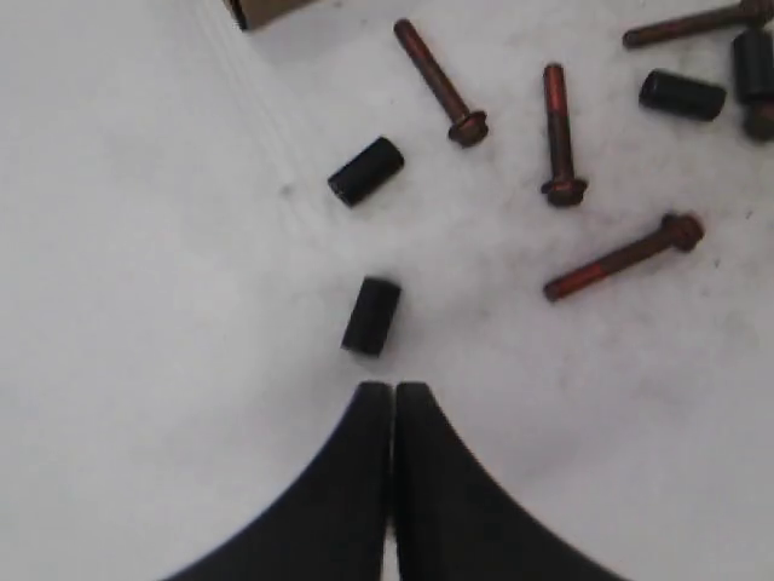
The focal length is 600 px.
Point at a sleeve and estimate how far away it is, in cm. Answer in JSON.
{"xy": [371, 315], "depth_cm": 27.1}
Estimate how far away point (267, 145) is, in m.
0.312
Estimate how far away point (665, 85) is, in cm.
31.7
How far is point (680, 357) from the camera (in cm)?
28.1
